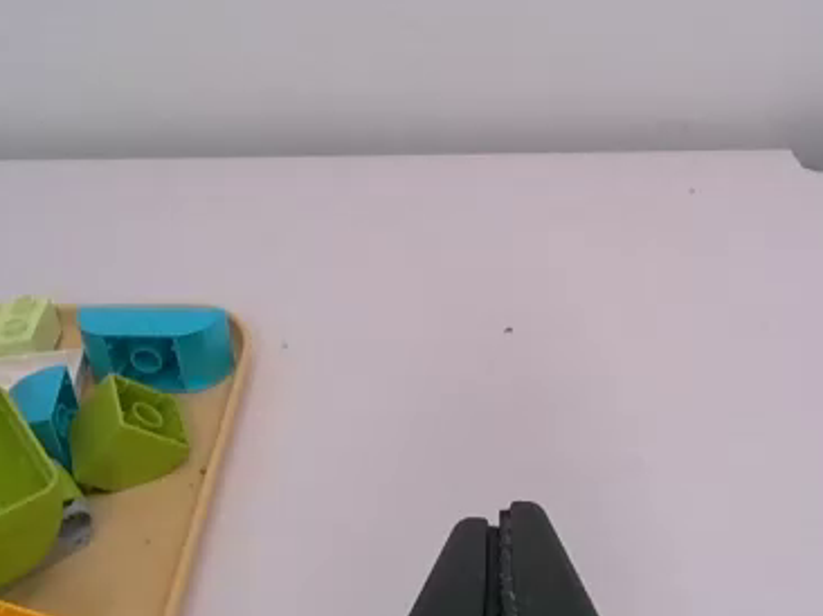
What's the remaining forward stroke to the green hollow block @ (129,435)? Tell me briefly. Approx. 189 mm.
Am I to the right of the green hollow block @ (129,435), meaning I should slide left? Yes
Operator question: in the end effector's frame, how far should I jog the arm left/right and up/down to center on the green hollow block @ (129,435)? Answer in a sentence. Move 136 mm left and 135 mm down.
